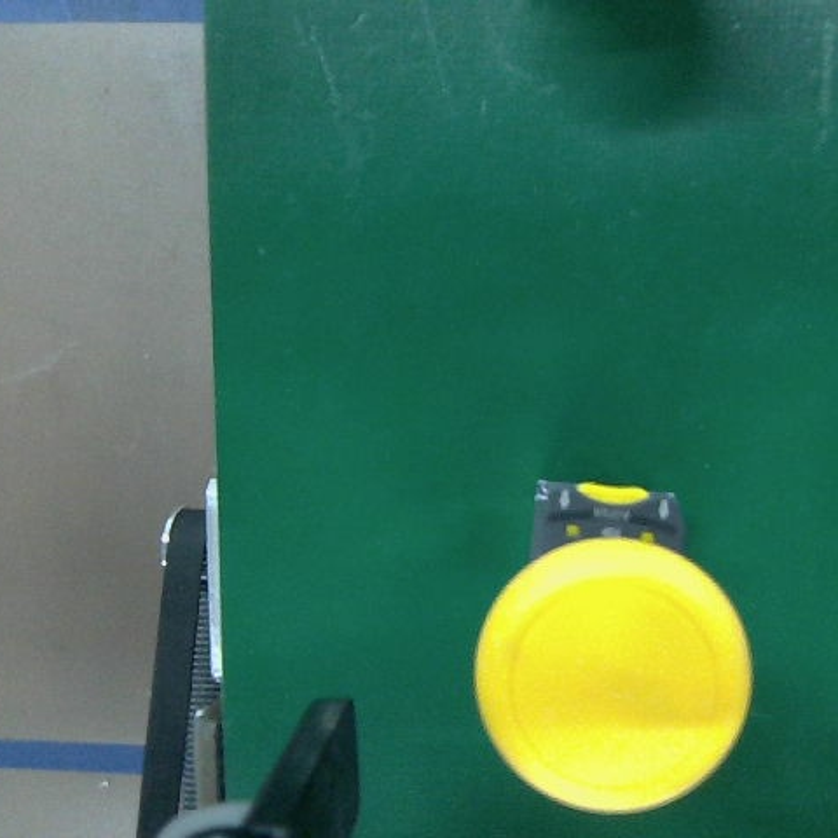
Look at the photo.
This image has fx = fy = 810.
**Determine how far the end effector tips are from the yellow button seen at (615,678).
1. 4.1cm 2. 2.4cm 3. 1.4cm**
2.

